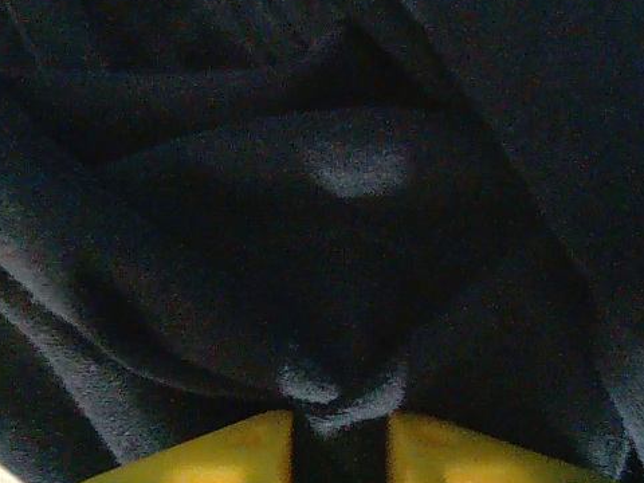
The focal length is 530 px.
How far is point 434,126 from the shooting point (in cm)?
8.0

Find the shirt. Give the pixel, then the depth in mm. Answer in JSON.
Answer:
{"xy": [345, 385], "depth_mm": 82}

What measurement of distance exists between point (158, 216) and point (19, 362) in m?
0.046

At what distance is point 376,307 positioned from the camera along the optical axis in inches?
3.30

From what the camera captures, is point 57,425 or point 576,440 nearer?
point 576,440

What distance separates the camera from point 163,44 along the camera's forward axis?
0.111 m

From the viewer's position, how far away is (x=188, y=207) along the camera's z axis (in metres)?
0.086

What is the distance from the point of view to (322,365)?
82 mm

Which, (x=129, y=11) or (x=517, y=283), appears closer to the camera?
(x=517, y=283)

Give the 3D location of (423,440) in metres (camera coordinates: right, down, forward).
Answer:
(0.015, 0.029, 0.076)

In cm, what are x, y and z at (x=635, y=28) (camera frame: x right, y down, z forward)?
(3.9, -2.6, 6.3)

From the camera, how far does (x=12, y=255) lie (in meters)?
0.077

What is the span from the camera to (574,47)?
0.065 m

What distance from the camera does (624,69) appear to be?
63 mm

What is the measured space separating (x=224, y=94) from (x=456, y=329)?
5.4 centimetres

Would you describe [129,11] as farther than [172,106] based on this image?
Yes

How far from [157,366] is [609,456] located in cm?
6.9

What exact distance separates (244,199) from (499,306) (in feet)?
0.141
